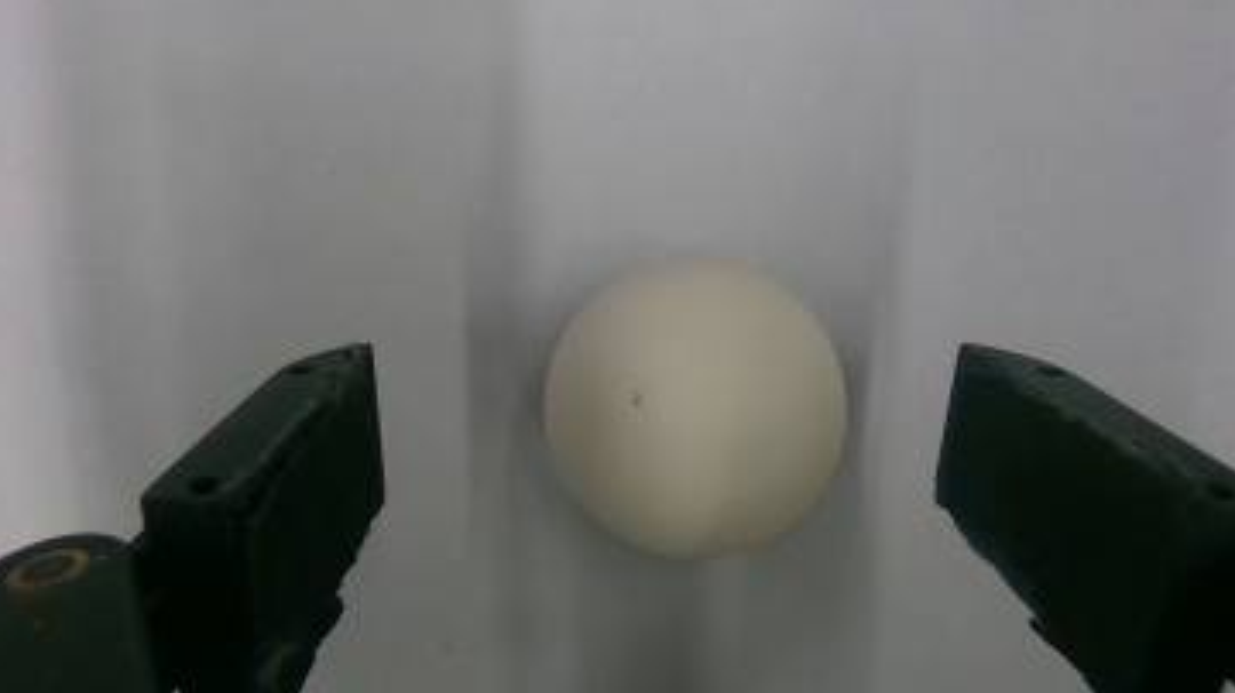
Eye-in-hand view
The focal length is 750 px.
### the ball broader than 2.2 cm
Yes

